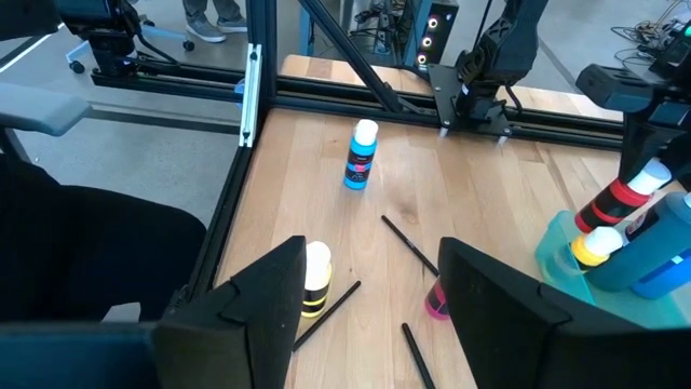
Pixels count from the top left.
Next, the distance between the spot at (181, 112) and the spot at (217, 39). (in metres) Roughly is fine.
around 0.74 metres
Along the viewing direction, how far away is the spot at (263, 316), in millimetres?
around 65 millimetres
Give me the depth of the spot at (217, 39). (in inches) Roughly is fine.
around 92 inches
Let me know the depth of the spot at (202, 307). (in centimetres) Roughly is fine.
around 6 centimetres
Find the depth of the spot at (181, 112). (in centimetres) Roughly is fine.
around 188 centimetres
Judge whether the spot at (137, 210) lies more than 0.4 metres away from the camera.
yes
